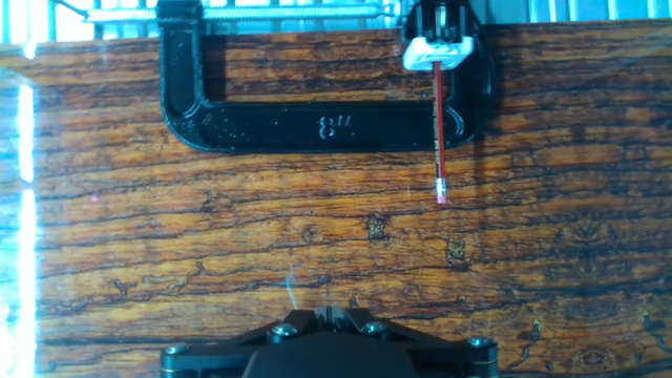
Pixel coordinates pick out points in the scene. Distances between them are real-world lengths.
### Estimate the distance that separates the spot at pixel 508,312 and the spot at pixel 156,261. Round it. Say it as you would aloud.
thirty-two centimetres

### camera to the spot at pixel 575,142 distance pls
Round it. Say it as you would aloud.
forty-five centimetres

### Give the depth of the spot at pixel 508,312 relative to the camera. Round it. Say it as you would aloud.
forty-four centimetres

### If I drew a straight line from the spot at pixel 387,91 to the spot at pixel 219,48, how long would it be? Round it. Say it as you would aloud.
sixteen centimetres

### If you measured straight from the spot at pixel 534,215 to the spot at pixel 349,180 with a ruler, what would you get? Round it. Say it as you would aloud.
eighteen centimetres

### What depth does the camera see the spot at pixel 156,261 at? Round it. Say it as you would aloud.
forty-two centimetres

### Can you tell if the spot at pixel 219,48 is more than 30 centimetres away from the camera? Reply YES or NO.
YES

